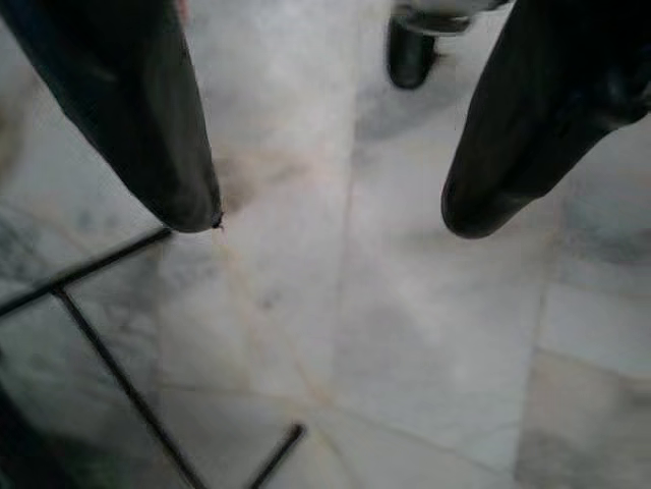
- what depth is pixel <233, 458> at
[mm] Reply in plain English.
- From where the picture was taken, pixel <233, 458> is about 773 mm away.
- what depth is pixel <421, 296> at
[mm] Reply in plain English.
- From where the picture was taken, pixel <421, 296> is about 650 mm away.
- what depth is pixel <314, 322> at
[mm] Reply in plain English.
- From where the picture was taken, pixel <314, 322> is about 678 mm away.
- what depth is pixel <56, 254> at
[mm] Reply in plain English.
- From where the picture was taken, pixel <56, 254> is about 776 mm away.
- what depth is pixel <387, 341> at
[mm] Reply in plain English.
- From where the picture was taken, pixel <387, 341> is about 667 mm away.
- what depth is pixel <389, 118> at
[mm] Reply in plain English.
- From where the picture was taken, pixel <389, 118> is about 603 mm away.
